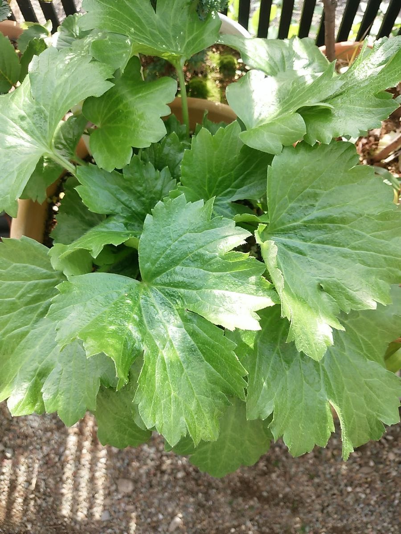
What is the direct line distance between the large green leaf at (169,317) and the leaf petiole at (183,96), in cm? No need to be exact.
around 24 centimetres
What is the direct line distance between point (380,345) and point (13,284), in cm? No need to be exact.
around 34 centimetres
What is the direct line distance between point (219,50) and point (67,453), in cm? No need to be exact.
around 51 centimetres
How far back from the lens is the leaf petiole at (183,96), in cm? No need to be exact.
around 70 centimetres
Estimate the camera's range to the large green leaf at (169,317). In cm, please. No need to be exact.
around 58 centimetres
